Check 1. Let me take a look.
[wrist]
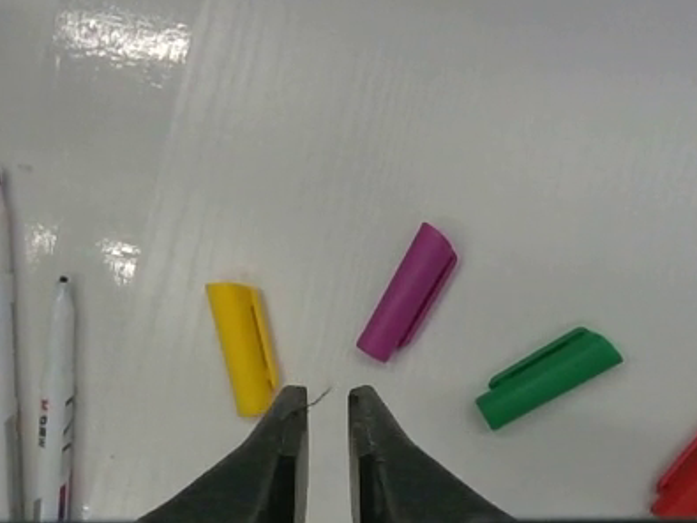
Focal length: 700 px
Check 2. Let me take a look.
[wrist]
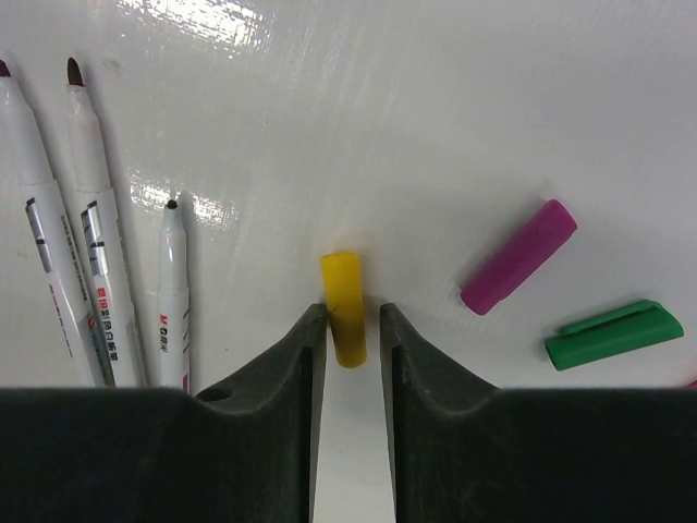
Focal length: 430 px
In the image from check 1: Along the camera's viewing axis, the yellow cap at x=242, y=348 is 208 millimeters out.
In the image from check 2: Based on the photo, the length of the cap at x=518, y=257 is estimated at 42 millimeters.
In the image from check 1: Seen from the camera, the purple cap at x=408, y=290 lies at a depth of 203 millimeters.
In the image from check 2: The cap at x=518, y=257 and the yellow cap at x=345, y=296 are 55 millimeters apart.
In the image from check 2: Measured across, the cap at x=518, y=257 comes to 13 millimeters.
